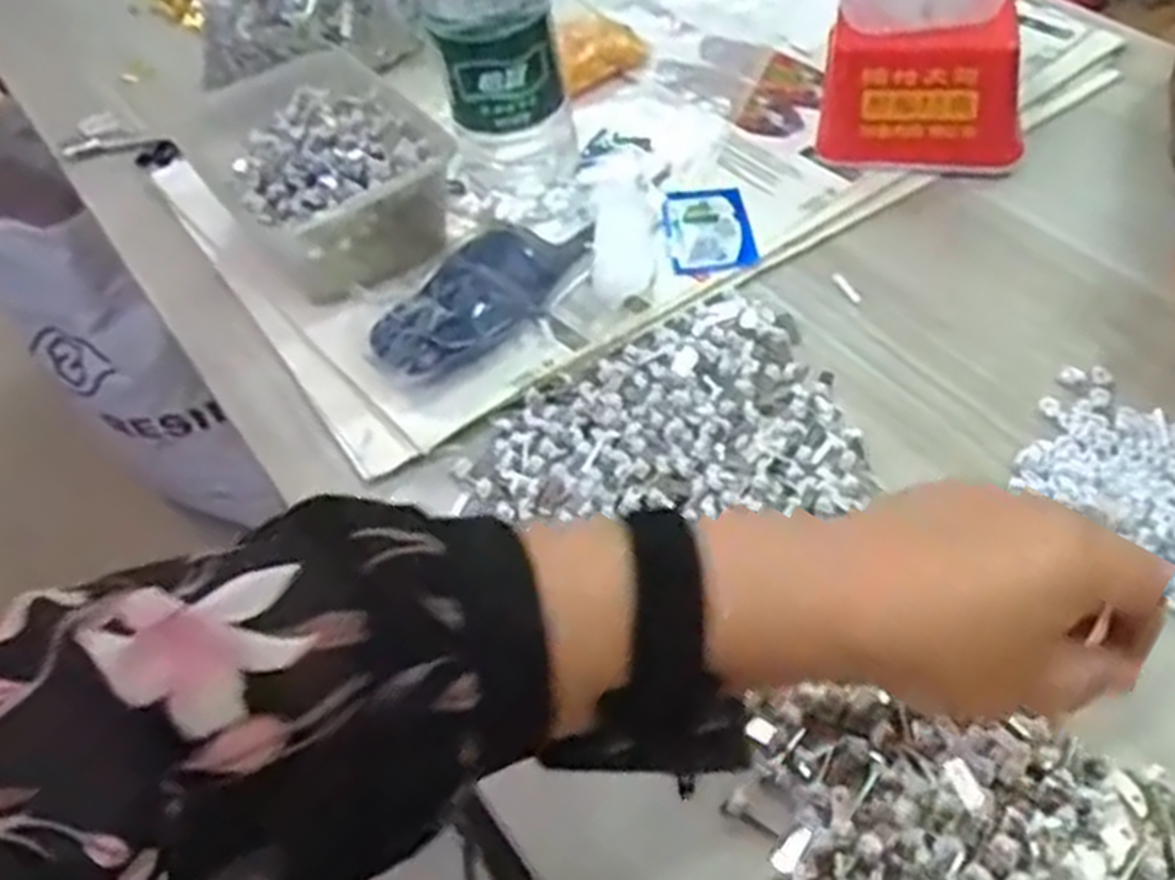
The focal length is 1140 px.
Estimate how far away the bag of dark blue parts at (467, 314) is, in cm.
57.9
